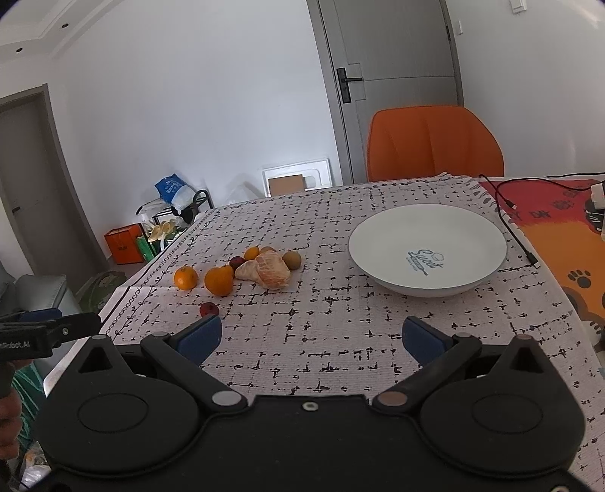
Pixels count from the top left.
<question>In this picture, how far from the camera is the surface at (x=390, y=362)?
A: 6.2 inches
B: 9.3 inches</question>
<answer>B: 9.3 inches</answer>
<question>Depth-wise, the surface at (x=484, y=94) or the surface at (x=461, y=238): which comes first?
A: the surface at (x=484, y=94)
B: the surface at (x=461, y=238)</question>
<answer>B: the surface at (x=461, y=238)</answer>
<question>Determine the distance from the surface at (x=484, y=94) to the surface at (x=330, y=129).
A: 68.8 inches
B: 39.3 inches</question>
<answer>B: 39.3 inches</answer>
<question>Find the depth of the surface at (x=330, y=129).
A: 41.2 inches
B: 67.3 inches</question>
<answer>B: 67.3 inches</answer>
<question>Could you estimate how far the surface at (x=358, y=47) is from the camera?
A: 82.8 inches
B: 55.1 inches
C: 124.3 inches</question>
<answer>B: 55.1 inches</answer>
